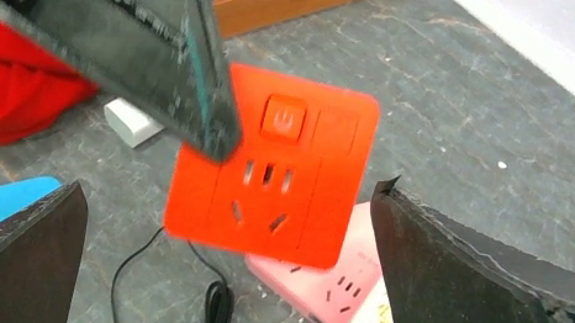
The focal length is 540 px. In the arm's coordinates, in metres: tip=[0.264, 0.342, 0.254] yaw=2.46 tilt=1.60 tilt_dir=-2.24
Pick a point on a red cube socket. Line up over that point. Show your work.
Red cube socket: at (264, 204)
Spot straight below the gripper: (219, 242)
Offset right in the picture ≈ 0.014 m
Offset up in the picture ≈ 0.010 m
Picture right, in the arm's axes = (cos(yaw), sin(yaw)) = (cos(2.46), sin(2.46)) = (-0.777, 0.630)
Picture up, in the arm's axes = (-sin(yaw), cos(yaw)) = (-0.630, -0.777)
Move = offset right × picture right + offset up × picture up = 0.014 × (-0.777, 0.630) + 0.010 × (-0.630, -0.777) = (-0.017, 0.001) m
Goal = tip + move = (0.264, 0.342) + (-0.017, 0.001) = (0.247, 0.343) m
Distance to move = √((-0.017)² + 0.001²) = 0.017 m
Lined up to begin with (within 0.02 m)? 0.017 < 0.02, so yes
